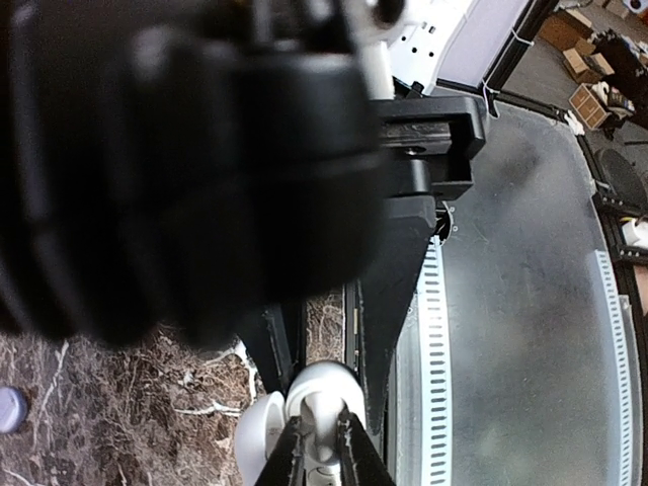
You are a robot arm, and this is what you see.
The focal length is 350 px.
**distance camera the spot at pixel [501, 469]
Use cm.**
Approx. 32.0 centimeters

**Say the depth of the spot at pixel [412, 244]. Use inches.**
Approx. 3.3 inches

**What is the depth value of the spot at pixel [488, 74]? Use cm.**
Approx. 54.8 centimeters

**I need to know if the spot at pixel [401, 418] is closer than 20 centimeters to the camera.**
No

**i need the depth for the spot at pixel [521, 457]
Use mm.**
Approx. 328 millimeters

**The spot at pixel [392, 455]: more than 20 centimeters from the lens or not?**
Yes

